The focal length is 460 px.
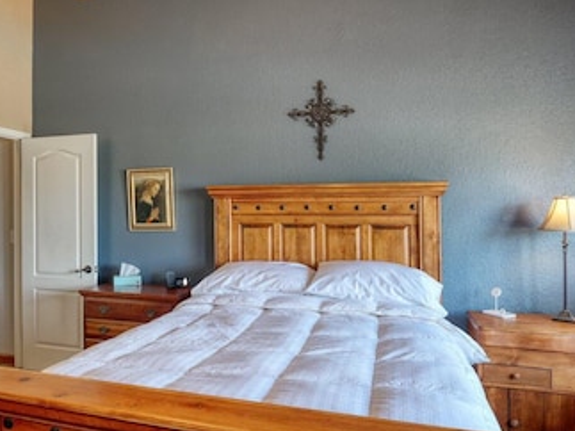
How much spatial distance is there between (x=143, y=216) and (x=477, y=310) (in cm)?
255

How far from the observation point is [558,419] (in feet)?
8.53

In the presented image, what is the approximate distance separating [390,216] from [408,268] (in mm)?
410

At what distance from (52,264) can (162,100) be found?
5.37ft

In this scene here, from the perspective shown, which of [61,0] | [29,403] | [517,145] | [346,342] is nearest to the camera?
[29,403]

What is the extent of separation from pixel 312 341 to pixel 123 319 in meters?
1.76

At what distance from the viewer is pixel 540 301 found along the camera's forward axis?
3195mm

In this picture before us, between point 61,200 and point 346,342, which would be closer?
point 346,342

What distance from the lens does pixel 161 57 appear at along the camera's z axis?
3658 mm

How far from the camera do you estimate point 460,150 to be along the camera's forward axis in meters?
3.25

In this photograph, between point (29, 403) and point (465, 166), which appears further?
point (465, 166)

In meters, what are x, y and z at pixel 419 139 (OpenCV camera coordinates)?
(0.89, -0.53, 3.30)

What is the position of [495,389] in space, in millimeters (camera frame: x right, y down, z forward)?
(1104, 933, 2642)

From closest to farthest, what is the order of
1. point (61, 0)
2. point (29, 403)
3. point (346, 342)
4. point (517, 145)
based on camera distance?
point (29, 403)
point (346, 342)
point (517, 145)
point (61, 0)

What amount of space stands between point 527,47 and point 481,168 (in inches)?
33.1

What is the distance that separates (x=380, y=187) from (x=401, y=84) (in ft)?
2.51

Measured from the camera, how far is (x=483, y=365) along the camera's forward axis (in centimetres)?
264

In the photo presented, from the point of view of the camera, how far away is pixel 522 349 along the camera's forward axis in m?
2.64

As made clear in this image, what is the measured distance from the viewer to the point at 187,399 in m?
1.17

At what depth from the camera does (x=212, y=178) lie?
3.58 meters

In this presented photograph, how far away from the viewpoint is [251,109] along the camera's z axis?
3513mm

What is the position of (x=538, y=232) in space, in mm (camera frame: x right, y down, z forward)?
(1611, 107, 3195)

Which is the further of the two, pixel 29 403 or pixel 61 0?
pixel 61 0
